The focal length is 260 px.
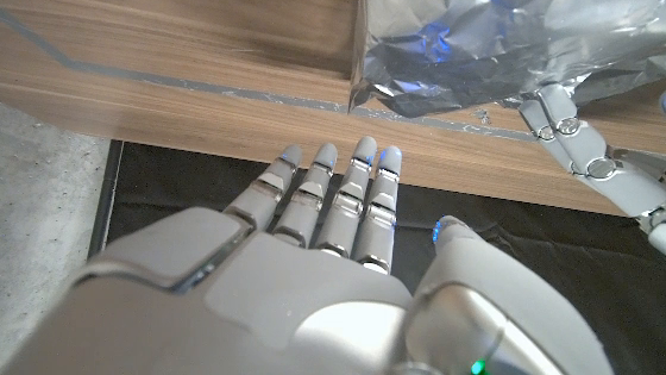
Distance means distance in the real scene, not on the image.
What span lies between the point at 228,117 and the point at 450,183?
0.39 meters

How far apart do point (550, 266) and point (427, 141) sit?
1.421 ft

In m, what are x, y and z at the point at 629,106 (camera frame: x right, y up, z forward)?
(0.248, 0.062, 0.207)

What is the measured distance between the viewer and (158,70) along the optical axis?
26.9 cm

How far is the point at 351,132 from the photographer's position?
34.0cm

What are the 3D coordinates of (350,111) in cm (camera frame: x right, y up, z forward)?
(2.0, 7.6, 28.6)

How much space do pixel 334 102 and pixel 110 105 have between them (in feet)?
1.04

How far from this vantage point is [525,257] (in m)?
0.52

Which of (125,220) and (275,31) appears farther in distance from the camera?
(125,220)

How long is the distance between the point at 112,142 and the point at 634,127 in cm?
79.9

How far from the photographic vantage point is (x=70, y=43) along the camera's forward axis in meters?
0.25

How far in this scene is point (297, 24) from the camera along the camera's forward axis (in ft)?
0.60

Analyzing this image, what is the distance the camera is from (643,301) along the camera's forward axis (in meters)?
0.52

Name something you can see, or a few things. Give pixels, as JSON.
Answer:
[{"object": "foil", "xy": [521, 37]}]

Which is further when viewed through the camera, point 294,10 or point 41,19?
point 41,19

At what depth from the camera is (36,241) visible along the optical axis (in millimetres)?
498

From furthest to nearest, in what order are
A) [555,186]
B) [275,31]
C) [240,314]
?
[555,186] → [275,31] → [240,314]

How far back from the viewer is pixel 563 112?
171mm
